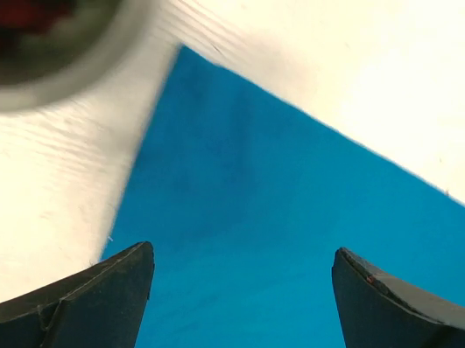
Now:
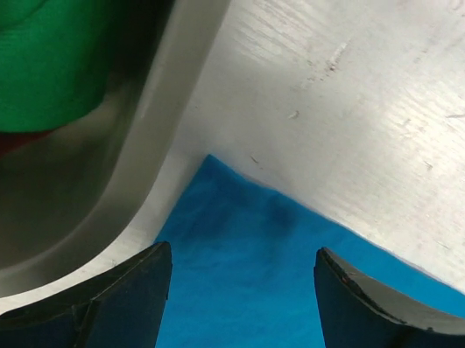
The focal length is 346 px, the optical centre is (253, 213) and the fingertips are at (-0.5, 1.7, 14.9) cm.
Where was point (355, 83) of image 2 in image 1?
out of view
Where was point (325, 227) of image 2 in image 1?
[300, 120]
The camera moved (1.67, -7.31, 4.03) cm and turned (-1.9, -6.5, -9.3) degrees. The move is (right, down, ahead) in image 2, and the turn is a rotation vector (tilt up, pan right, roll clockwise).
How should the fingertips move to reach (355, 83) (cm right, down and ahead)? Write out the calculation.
Same point in image 1: out of view, so can't triangulate
Estimated depth ≈ 13.1 cm
Right of the camera = (x − centre x) × depth / focal length = (355 − 253) × 13.1 / 346 = 3.9 cm
Down from the camera = (y − centre y) × depth / focal length = (83 − 213) × 13.1 / 346 = -4.9 cm
From the fingertips = (right, down, depth) − fingertips = (3.9, -4.9, 13.1) − (-0.5, 1.7, 14.9) = (4.4, -6.6, -1.8) cm
Between the fingers? no
